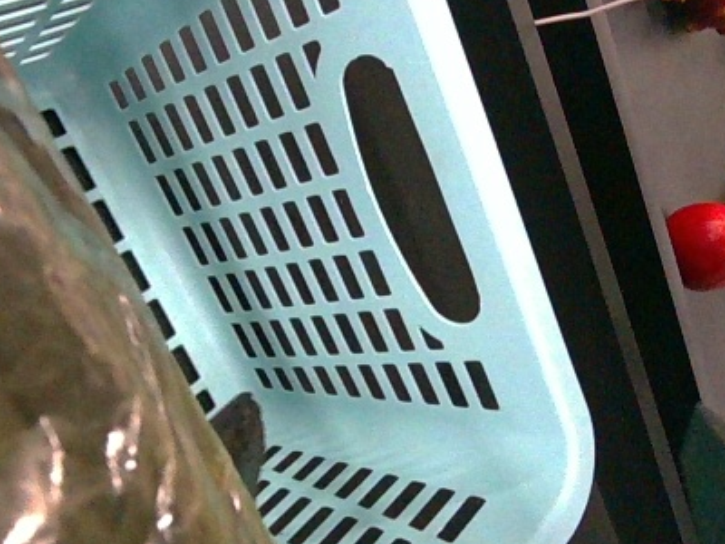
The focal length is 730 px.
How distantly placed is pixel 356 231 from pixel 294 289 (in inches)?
2.28

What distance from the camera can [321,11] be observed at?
250 mm

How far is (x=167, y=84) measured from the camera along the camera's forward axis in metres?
0.317

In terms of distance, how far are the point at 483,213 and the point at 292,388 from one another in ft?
0.563

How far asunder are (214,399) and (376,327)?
4.70 inches

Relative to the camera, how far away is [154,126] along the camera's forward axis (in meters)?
0.337

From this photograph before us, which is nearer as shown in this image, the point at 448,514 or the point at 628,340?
the point at 448,514

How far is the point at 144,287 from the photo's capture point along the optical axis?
14.53 inches

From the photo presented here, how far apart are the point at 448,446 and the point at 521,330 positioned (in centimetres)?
7.7

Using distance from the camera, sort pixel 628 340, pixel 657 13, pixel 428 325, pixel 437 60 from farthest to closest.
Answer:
1. pixel 657 13
2. pixel 628 340
3. pixel 428 325
4. pixel 437 60

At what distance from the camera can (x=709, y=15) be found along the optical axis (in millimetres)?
806

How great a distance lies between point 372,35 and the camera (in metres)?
0.243

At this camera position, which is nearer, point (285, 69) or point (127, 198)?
point (285, 69)

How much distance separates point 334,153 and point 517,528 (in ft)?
0.523

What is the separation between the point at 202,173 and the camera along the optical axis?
1.100 feet

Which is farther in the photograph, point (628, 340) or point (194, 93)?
point (628, 340)

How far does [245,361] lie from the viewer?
15.44 inches

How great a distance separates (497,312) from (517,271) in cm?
1.9

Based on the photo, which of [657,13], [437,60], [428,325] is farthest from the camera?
[657,13]

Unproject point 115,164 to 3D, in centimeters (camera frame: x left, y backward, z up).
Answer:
(12.0, -35.9, 5.2)

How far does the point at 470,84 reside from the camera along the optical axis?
245 mm

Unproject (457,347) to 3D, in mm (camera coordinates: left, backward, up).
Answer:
(-39, -292, -31)

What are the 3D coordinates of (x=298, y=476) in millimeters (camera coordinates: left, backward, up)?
(31, -351, -99)
